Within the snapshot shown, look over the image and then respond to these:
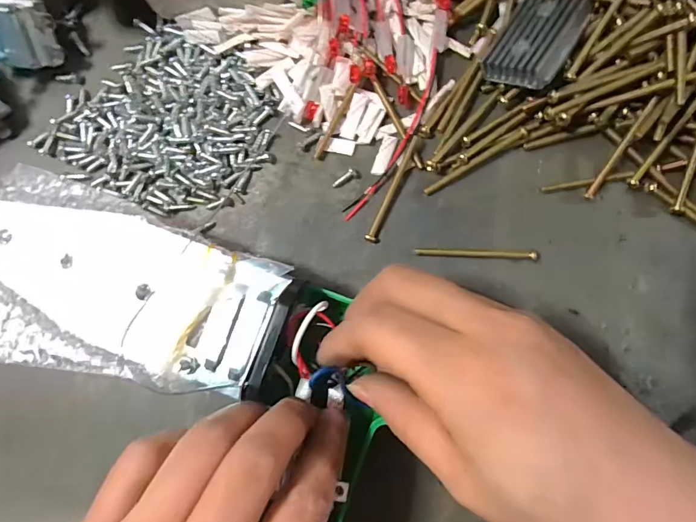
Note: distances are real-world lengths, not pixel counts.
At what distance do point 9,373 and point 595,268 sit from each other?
0.295 meters

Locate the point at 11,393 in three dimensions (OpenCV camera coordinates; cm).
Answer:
(-17.0, 6.7, 21.5)

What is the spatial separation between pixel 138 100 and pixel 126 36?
4.3cm

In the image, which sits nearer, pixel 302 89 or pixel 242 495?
pixel 242 495

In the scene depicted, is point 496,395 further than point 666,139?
No

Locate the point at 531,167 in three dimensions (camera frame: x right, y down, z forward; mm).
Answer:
(93, -48, 209)

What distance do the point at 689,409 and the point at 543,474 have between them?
133 millimetres

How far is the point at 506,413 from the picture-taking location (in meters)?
0.115

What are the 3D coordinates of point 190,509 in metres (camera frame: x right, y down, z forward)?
(-0.048, 0.075, 0.128)

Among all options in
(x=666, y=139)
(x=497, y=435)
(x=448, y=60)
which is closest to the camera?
(x=497, y=435)

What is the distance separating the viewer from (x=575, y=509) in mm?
109

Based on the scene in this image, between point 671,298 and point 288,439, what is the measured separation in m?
0.187

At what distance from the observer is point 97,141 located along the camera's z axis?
0.228 m

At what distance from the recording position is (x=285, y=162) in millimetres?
220

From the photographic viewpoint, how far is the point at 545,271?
0.204m

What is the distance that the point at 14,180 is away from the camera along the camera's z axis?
0.685 feet

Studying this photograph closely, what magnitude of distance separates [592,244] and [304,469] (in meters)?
0.168

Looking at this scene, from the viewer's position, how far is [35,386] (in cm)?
21.7

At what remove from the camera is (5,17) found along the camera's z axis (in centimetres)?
20.9

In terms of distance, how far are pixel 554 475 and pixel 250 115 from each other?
20.2 centimetres

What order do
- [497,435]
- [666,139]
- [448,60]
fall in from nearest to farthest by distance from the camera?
[497,435] → [666,139] → [448,60]

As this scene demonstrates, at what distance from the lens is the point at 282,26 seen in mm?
208
